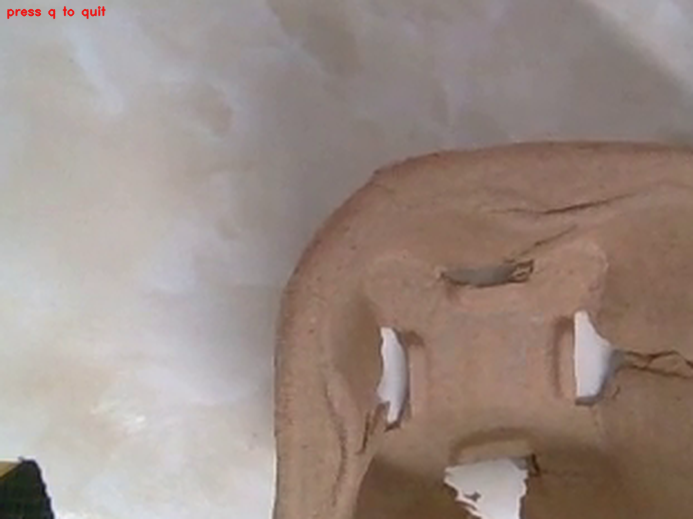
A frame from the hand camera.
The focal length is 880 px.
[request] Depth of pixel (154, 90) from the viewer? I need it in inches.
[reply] 7.2 inches
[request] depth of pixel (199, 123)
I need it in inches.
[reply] 7.3 inches
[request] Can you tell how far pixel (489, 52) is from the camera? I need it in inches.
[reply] 7.7 inches
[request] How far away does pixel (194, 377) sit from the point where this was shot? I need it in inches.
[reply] 7.6 inches
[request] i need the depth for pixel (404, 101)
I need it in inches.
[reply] 7.6 inches
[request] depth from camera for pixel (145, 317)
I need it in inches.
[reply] 7.5 inches
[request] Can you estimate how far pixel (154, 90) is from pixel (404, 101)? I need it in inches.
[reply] 2.1 inches
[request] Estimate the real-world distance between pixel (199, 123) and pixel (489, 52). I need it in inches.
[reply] 2.6 inches
